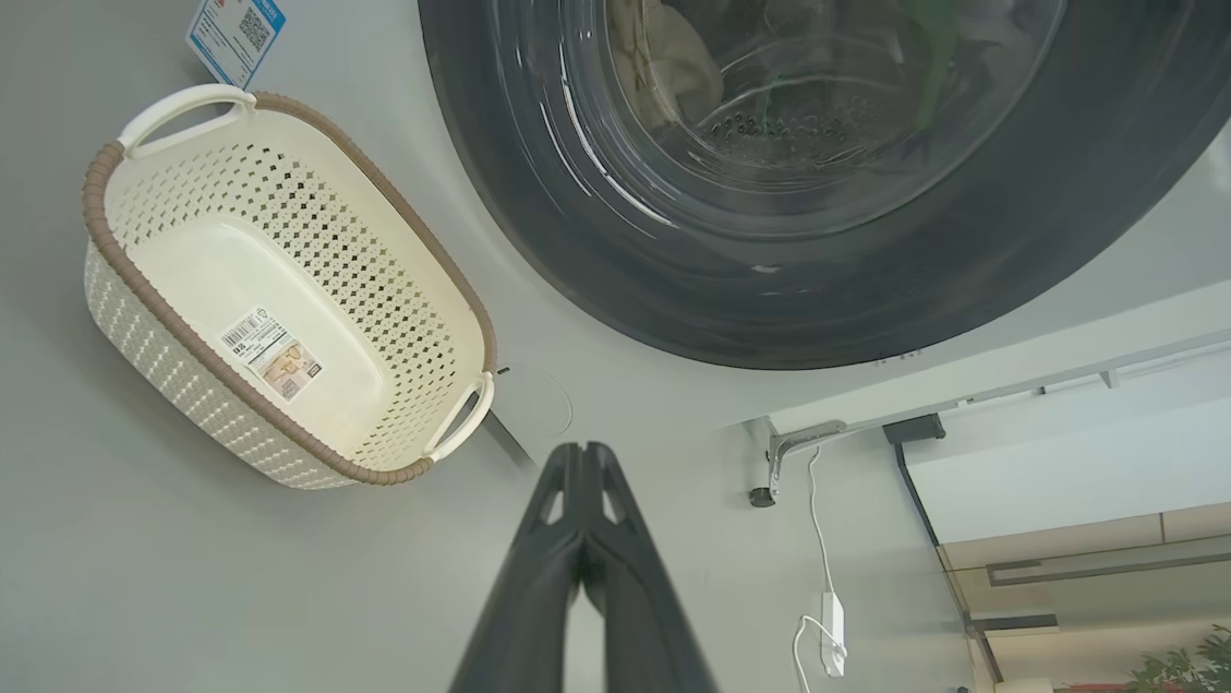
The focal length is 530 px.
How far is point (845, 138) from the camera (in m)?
0.389
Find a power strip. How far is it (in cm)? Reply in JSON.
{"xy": [833, 633], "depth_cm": 145.4}
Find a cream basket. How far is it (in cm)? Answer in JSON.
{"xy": [155, 219], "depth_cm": 41.6}
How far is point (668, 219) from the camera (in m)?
0.432
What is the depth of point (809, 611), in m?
1.374
